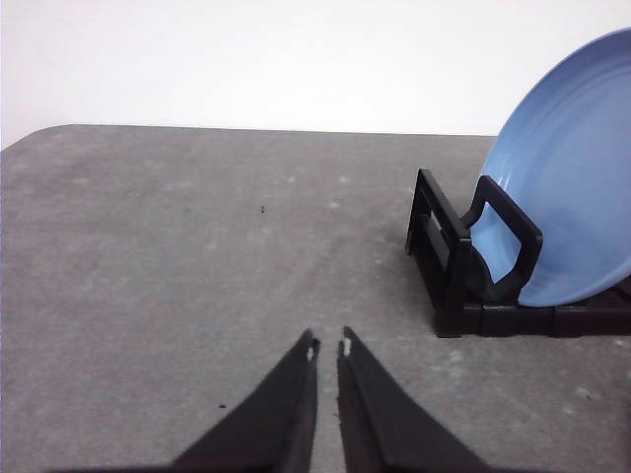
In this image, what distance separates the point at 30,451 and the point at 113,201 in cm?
29.8

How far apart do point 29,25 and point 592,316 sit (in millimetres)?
781

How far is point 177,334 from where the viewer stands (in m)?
0.303

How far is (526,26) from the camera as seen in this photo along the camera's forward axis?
659 millimetres

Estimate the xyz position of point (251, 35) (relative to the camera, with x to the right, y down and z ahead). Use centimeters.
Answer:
(-11.1, -29.2, 65.6)

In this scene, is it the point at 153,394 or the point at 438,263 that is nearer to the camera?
the point at 153,394

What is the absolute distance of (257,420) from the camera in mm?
80

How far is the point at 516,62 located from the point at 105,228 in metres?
0.616

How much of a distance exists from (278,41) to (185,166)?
242 millimetres

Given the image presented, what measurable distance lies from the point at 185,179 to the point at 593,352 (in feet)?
1.450

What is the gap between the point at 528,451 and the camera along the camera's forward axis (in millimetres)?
238

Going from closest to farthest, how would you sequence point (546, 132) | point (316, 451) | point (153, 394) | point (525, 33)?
point (316, 451) → point (153, 394) → point (546, 132) → point (525, 33)

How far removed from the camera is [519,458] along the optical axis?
0.234m

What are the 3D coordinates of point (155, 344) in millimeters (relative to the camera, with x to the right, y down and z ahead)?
(-113, 71, 295)

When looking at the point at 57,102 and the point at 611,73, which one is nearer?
the point at 611,73

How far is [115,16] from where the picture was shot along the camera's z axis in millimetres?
639

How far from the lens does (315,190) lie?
0.521 metres

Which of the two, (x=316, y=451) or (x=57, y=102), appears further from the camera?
(x=57, y=102)

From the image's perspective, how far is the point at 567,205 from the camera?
13.22 inches

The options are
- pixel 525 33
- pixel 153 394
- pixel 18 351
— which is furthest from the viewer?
pixel 525 33

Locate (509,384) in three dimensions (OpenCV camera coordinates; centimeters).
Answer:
(11.2, 9.2, 27.8)

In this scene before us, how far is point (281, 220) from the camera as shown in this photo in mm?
454

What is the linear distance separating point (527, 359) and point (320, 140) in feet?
1.559
